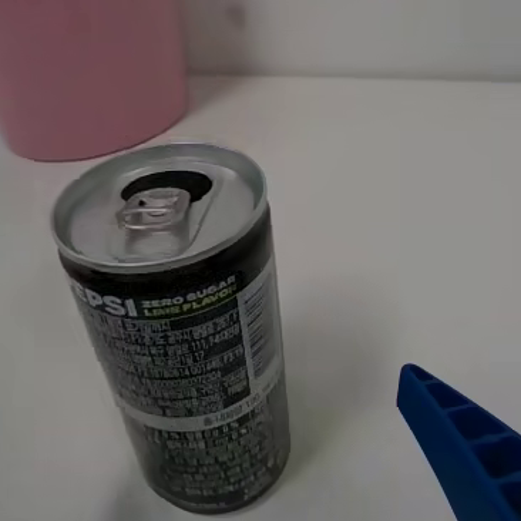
The can at pixel [175, 323] has a width of 4.9 centimeters.
Lengthwise, the can at pixel [175, 323] comes in at around 11.3 centimeters.
The depth of the can at pixel [175, 323] is 12.4 centimeters.
